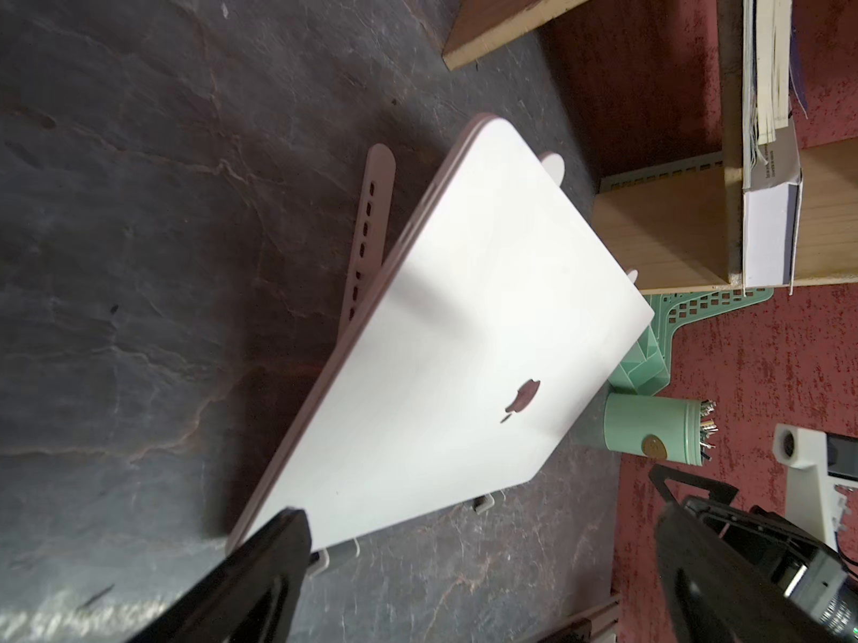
- Operator question: how far should I jog the arm left/right and up/down to center on the white stand at column 368, row 223? Use centimetres. Return JSON. Count right and down as positive.
- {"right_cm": -7.6, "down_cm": -3.1}
- How much more must the gripper move forward for its fingers to be level with the white stand at column 368, row 223? Use centimetres. Return JSON.
- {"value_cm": 18.4}
